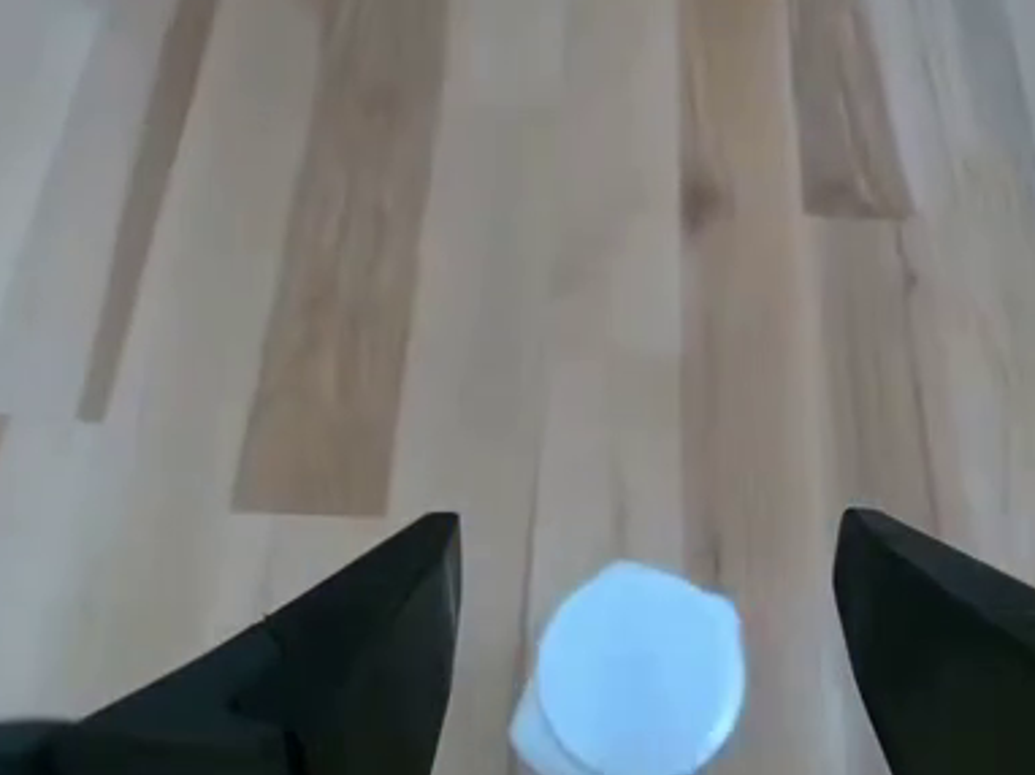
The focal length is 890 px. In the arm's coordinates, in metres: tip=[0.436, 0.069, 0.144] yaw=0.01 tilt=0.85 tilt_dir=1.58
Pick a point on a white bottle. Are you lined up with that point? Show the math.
White bottle: pixel (635, 692)
Going straight down, the gripper lands at: (629, 659)
Error right in the picture ≈ 0.001 m
Error up in the picture ≈ -0.005 m
Picture right, in the arm's axes = (cos(yaw), sin(yaw)) = (cos(0.01), sin(0.01)) = (1.000, 0.010)
Picture up, in the arm's axes = (-sin(yaw), cos(yaw)) = (-0.010, 1.000)
Move = error right * picture right + error up * picture up = 0.001 * (1.000, 0.010) + (-0.005) * (-0.010, 1.000) = (0.001, -0.005) m
Target = tip + move = (0.436, 0.069) + (0.001, -0.005) = (0.437, 0.064) m
Distance to move = sqrt(0.001^2 + (-0.005)^2) = 0.005 m
Lined up (within 0.02 m)? 0.005 < 0.02, so yes
